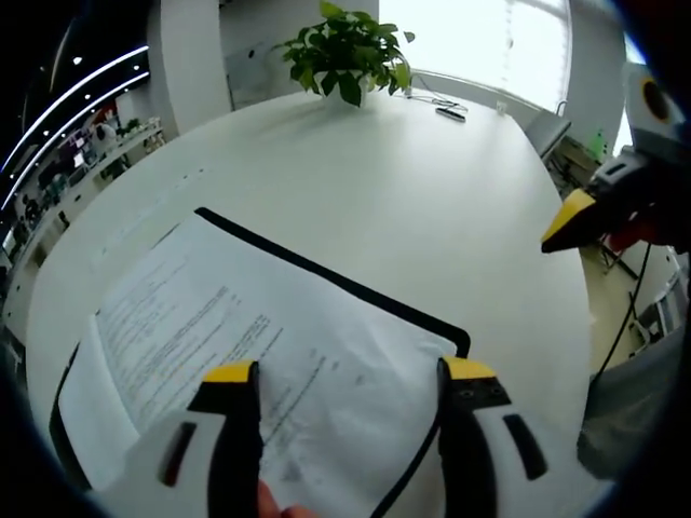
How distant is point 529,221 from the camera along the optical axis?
22.3 centimetres

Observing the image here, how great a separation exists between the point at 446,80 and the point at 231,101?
2799mm

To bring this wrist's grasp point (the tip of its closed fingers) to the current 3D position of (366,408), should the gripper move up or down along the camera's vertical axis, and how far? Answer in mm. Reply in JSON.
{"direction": "down", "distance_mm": 19}

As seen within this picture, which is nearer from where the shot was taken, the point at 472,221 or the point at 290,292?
the point at 290,292

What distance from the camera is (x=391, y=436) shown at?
88mm

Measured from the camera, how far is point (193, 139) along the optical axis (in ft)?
1.698

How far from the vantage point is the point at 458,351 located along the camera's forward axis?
0.129 metres

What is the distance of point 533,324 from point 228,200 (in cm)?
34.9

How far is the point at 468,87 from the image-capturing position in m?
1.362

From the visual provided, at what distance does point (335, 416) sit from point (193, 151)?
2.005 ft

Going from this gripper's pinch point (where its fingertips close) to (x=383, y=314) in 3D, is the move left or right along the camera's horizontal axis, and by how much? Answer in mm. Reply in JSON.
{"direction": "right", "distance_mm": 19}

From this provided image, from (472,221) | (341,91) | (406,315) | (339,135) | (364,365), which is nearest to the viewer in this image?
(364,365)

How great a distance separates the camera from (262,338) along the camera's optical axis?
0.129m

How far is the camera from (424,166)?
301 mm

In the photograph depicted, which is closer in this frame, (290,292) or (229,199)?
(290,292)

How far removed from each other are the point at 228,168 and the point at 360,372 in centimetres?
35.6

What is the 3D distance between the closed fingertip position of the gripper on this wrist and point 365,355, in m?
0.009

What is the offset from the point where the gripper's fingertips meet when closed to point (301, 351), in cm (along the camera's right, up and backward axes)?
(-3.1, 0.5, -0.8)

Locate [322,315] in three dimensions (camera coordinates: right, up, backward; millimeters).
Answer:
(-16, -35, -139)

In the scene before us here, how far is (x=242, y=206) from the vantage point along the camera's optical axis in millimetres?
239

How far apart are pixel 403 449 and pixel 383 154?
1.163ft

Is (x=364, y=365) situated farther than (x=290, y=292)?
No

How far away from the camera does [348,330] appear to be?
0.131 meters

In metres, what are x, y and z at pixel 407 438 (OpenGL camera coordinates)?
(0.030, -0.091, -0.086)

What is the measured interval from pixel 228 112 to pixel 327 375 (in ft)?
9.991

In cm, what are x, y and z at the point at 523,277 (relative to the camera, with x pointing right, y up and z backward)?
(16.4, -1.7, -16.7)

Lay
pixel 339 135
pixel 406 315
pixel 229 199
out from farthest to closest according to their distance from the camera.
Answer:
1. pixel 339 135
2. pixel 229 199
3. pixel 406 315
